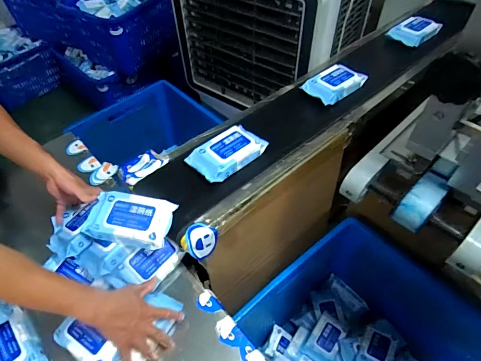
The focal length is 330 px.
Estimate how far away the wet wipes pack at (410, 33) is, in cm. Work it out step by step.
Opposite edges: (385, 35), (442, 24)
Real span ≈ 19.9 cm
Span in pixels = √((442 - 385)² + (35 - 24)²) = 58 px
Depth = focal length × real span / span in pixels = 330 × 19.9 / 58 = 113.2 cm
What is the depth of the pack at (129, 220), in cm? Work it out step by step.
Opposite edges: (90, 211), (170, 227)
Real span ≈ 17.6 cm
Span in pixels = √((170 - 90)² + (227 - 211)²) = 82 px
Depth = focal length × real span / span in pixels = 330 × 17.6 / 82 = 70.8 cm
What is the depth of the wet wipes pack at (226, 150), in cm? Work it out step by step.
Opposite edges: (184, 160), (268, 143)
Real span ≈ 21.6 cm
Span in pixels = √((268 - 184)² + (160 - 143)²) = 86 px
Depth = focal length × real span / span in pixels = 330 × 21.6 / 86 = 82.9 cm
